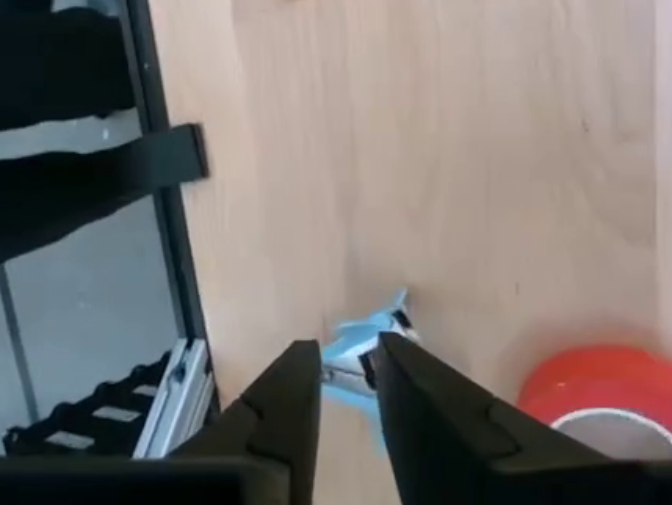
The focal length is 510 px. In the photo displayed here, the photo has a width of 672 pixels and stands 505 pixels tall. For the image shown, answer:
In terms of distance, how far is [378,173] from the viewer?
190mm

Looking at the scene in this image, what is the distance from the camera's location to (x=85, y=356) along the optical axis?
141.6 centimetres

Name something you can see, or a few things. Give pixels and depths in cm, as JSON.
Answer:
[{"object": "red tape", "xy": [616, 400], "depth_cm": 14.8}]

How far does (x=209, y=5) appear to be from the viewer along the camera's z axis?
207 mm

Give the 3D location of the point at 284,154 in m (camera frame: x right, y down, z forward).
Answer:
(-0.022, -0.040, 0.206)

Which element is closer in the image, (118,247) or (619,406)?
(619,406)

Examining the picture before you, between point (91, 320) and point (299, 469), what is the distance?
4.869 feet

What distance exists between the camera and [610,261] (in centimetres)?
16.2

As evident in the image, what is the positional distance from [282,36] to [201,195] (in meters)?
0.078

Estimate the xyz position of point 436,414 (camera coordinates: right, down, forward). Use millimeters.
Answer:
(14, 23, 71)

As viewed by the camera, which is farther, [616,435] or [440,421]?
[616,435]

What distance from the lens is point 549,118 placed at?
162 millimetres

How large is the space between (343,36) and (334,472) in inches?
7.19

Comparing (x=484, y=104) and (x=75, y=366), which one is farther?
(x=75, y=366)

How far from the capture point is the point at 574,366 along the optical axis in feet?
0.534

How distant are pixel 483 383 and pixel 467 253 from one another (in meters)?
0.049

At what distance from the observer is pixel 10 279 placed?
1.506 meters

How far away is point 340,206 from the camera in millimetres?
199
